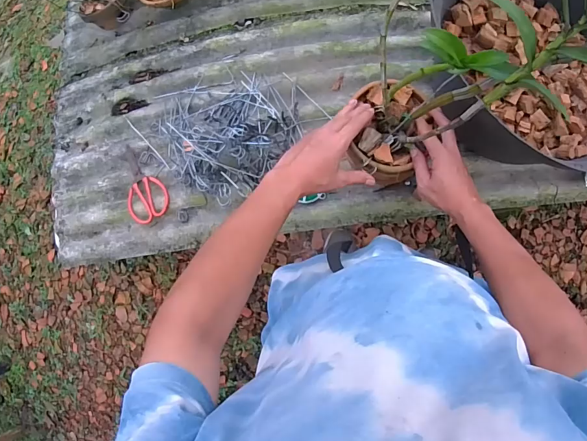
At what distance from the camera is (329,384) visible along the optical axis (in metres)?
0.25

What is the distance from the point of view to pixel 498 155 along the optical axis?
29.83 inches

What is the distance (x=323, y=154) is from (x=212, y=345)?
285 mm

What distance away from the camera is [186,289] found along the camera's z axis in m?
0.38

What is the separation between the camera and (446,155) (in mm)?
538

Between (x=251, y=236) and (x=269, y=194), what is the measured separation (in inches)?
2.75

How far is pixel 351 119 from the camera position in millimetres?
562

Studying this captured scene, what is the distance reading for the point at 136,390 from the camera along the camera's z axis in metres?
0.29

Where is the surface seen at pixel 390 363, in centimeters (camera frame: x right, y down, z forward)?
(6.8, 10.1, 26.4)

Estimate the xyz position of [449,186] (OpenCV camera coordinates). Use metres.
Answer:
(0.215, -0.051, 0.525)

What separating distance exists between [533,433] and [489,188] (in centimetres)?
69.8

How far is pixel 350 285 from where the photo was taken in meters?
0.40

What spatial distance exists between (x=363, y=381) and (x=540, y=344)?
0.24 meters

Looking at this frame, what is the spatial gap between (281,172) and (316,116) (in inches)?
13.96

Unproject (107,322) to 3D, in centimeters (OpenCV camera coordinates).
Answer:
(-76.3, 39.1, 146.1)

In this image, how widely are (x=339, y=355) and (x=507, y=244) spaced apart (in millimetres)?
299

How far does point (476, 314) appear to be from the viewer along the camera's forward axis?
1.146 ft

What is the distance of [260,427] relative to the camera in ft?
0.75
